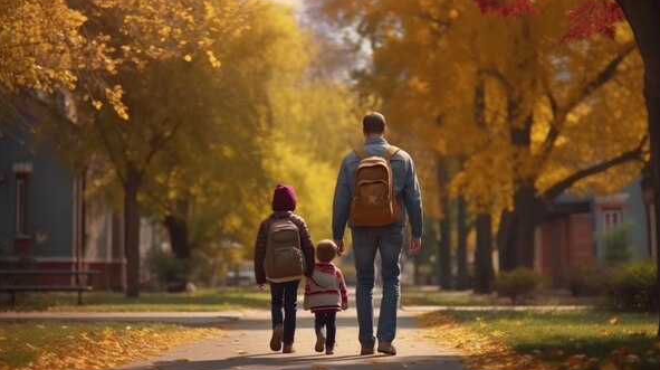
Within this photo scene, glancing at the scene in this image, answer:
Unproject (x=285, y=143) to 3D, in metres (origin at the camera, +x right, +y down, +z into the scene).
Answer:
(-1.98, -1.83, 61.97)

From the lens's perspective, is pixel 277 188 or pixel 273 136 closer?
pixel 277 188

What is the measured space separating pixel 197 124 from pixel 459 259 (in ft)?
81.0

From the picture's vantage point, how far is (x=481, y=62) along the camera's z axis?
32754 mm

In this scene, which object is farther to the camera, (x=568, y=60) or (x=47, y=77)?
(x=568, y=60)

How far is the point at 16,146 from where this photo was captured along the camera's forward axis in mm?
44185

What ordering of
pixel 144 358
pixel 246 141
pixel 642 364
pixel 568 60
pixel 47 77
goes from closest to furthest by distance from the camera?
pixel 642 364 → pixel 144 358 → pixel 47 77 → pixel 568 60 → pixel 246 141

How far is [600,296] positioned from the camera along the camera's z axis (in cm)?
2655

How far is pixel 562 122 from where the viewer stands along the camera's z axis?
33.9 m

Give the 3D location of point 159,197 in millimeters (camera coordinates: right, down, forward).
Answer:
(-5206, 374, 42685)

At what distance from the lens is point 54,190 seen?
45.1 metres

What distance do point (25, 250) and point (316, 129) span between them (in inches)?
1236

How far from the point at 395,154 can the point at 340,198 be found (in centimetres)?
70

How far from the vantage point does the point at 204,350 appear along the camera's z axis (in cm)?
1542

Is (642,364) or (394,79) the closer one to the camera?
(642,364)

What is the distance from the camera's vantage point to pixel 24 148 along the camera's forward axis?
44.4 metres

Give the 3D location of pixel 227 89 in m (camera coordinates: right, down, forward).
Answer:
(-2.58, -2.38, 35.16)

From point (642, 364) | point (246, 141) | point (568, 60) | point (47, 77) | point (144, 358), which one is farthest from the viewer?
point (246, 141)

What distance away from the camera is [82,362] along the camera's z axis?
44.3 ft

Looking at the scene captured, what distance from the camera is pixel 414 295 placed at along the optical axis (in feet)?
147

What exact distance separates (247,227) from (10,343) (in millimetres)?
36566

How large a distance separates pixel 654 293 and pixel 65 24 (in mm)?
10392

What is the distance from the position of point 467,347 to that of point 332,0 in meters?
20.3
